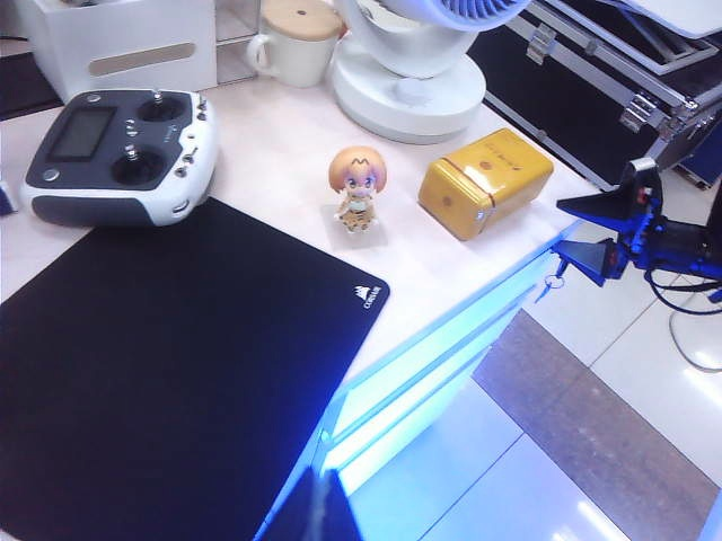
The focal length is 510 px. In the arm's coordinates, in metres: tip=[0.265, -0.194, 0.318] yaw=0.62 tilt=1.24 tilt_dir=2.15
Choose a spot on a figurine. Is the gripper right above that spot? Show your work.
Figurine: at (357, 171)
Spot straight below the gripper: below the picture
Gap right in the picture ≈ 0.018 m
Gap up in the picture ≈ 0.351 m
Picture right, in the arm's axes = (cos(yaw), sin(yaw)) = (cos(0.62), sin(0.62)) = (0.814, 0.581)
Picture up, in the arm's axes = (-sin(yaw), cos(yaw)) = (-0.581, 0.814)
Move = gap right × picture right + gap up × picture up = 0.018 × (0.814, 0.581) + 0.351 × (-0.581, 0.814) = (-0.189, 0.296) m
New position = tip + move = (0.265, -0.194) + (-0.189, 0.296) = (0.076, 0.102) m
Distance to move = √((-0.189)² + 0.296²) = 0.351 m
Lined up (within 0.02 m)? 0.351 ≥ 0.02, so no
